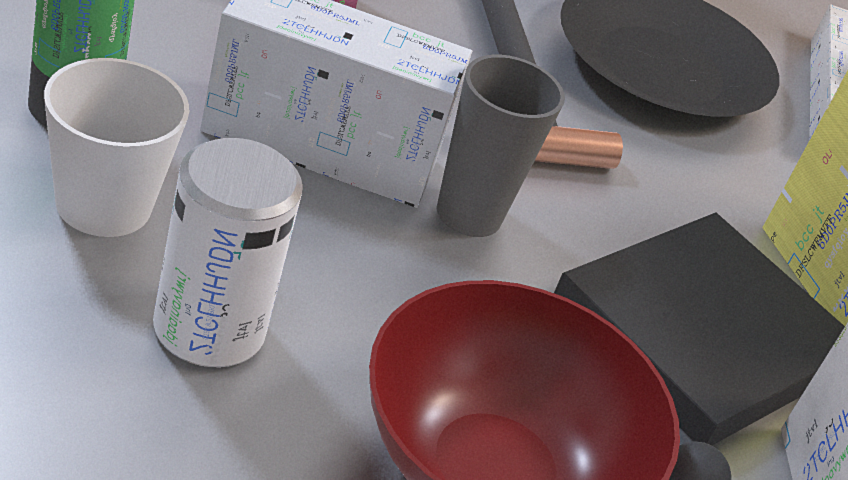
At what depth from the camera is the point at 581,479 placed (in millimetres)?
809

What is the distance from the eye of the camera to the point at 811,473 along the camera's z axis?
838 millimetres

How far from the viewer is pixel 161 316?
31.61 inches

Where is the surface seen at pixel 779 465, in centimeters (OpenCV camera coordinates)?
(21.8, 13.8, 86.9)

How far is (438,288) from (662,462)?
0.523 feet

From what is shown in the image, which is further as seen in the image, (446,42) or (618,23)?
(618,23)

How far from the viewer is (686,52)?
3.945 ft

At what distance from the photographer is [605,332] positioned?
2.726 ft

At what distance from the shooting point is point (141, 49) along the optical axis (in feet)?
3.349

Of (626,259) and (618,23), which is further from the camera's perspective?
(618,23)

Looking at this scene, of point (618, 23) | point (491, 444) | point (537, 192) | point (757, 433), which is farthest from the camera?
point (618, 23)

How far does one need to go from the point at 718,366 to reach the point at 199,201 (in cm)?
34.9

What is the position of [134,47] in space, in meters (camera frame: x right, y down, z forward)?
(-0.208, -0.138, 1.021)

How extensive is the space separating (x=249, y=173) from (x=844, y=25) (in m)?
0.677

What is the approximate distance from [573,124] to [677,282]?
198 mm

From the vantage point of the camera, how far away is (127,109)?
0.884 m

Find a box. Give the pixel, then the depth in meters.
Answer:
[335, 91], 0.922 meters

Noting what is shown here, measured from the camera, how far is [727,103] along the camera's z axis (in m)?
1.147
